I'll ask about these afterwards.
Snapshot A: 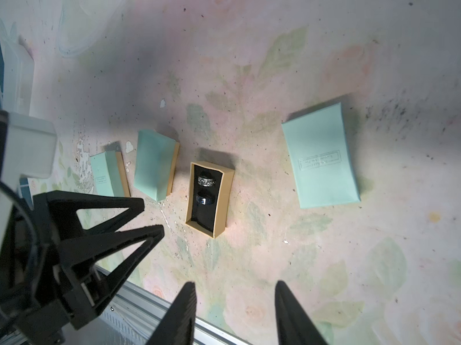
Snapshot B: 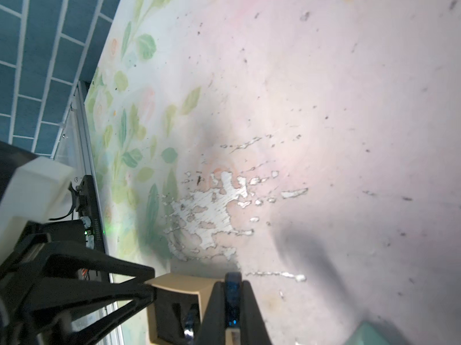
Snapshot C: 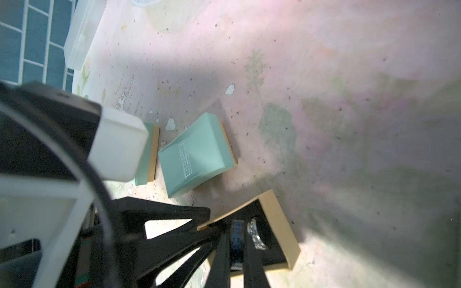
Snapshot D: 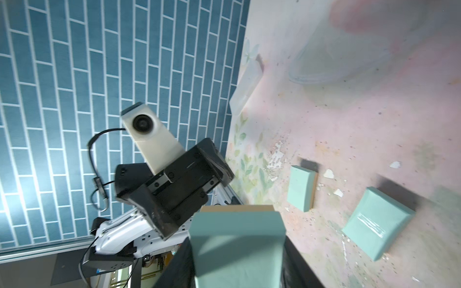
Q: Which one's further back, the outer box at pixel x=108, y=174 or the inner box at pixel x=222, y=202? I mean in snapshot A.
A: the outer box
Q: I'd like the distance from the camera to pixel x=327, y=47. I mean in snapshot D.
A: approximately 0.332 meters
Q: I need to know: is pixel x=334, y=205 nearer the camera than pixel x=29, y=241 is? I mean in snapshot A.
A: no
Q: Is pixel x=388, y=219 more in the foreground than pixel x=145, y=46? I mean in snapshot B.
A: yes
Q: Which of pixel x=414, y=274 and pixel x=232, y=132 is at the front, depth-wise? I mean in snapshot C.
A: pixel x=414, y=274
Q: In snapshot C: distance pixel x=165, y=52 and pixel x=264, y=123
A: approximately 0.187 meters
